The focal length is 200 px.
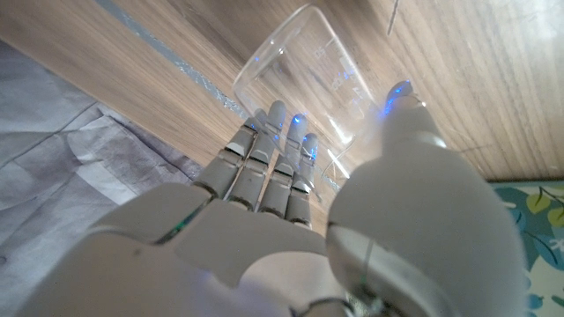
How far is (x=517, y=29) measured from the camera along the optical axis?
12.4 cm

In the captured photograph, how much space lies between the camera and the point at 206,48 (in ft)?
0.680

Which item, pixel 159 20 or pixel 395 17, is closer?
pixel 395 17

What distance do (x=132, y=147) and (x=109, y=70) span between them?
156mm

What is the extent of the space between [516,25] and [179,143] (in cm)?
47.6

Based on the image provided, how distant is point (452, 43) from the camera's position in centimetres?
14.0

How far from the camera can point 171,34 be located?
207 millimetres

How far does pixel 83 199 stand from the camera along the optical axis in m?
0.332

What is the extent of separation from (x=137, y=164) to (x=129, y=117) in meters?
0.086

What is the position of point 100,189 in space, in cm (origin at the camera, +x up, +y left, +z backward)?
(-4.0, 33.0, -34.8)

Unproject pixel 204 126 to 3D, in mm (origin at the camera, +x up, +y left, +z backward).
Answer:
(61, 135, -329)

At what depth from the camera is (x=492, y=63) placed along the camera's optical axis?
14.2 centimetres

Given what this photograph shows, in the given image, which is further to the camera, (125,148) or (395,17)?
(125,148)

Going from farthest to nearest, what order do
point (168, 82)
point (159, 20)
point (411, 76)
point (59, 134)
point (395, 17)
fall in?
point (59, 134)
point (168, 82)
point (159, 20)
point (411, 76)
point (395, 17)

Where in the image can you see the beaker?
(303, 75)

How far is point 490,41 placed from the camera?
13.3 centimetres

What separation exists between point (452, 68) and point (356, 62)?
7.2cm

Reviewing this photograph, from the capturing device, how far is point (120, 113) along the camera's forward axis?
1.277ft
